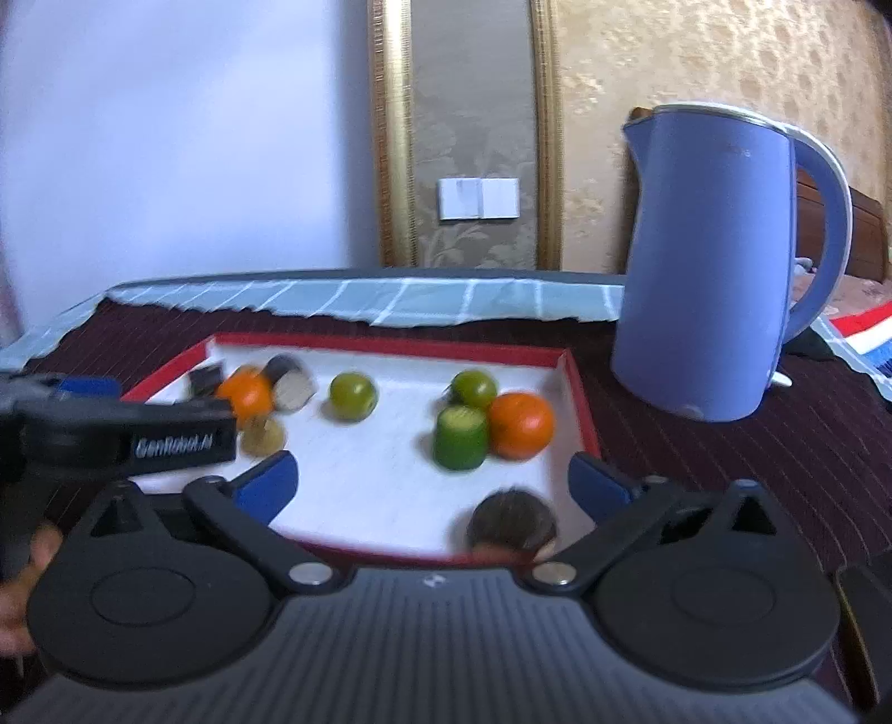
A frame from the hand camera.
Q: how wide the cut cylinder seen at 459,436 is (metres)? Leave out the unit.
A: 0.033
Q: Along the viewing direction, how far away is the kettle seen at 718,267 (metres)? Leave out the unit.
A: 0.232
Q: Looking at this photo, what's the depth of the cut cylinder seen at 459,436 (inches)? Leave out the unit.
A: 8.9
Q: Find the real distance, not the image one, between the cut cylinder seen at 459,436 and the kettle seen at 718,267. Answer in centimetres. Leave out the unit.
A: 21.0
